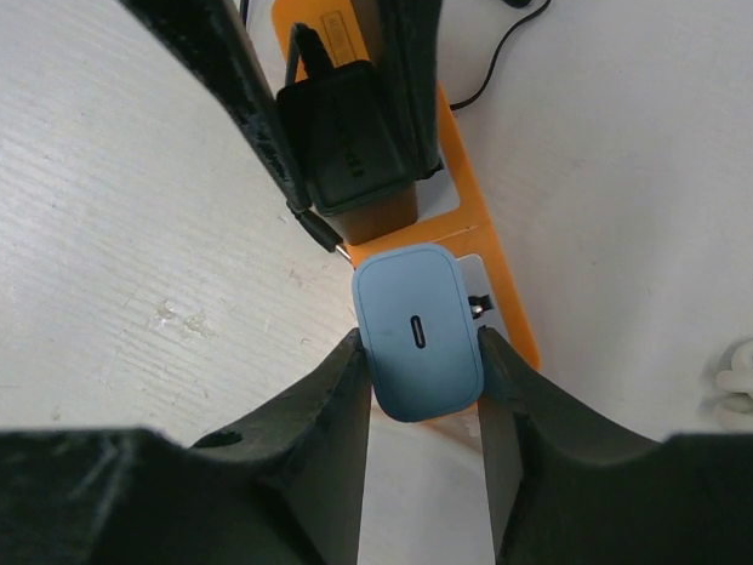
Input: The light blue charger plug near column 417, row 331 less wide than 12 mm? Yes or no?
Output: No.
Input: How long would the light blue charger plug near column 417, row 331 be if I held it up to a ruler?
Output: About 41 mm.
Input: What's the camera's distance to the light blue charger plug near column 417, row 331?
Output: About 126 mm.
